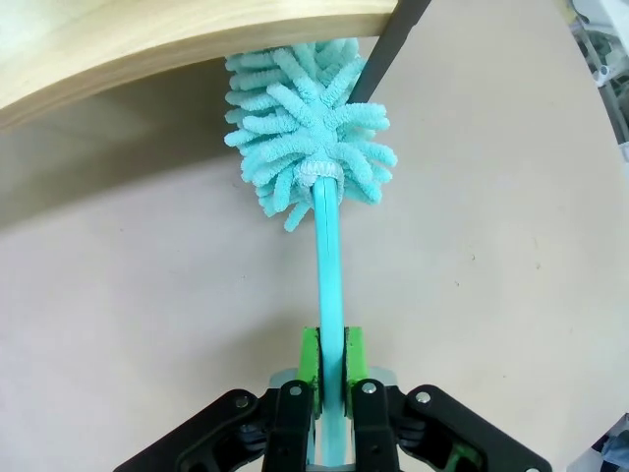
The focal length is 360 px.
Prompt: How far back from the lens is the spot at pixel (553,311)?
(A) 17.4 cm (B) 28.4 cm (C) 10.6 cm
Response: B

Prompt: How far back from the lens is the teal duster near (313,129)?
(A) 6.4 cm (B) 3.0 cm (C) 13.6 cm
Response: C

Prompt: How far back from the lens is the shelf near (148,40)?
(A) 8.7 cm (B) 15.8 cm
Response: A

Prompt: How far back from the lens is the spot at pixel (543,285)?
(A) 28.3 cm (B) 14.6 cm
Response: A

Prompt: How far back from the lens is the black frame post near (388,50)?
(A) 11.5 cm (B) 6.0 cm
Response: A

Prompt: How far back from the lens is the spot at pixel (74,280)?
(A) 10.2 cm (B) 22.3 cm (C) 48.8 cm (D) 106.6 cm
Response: B

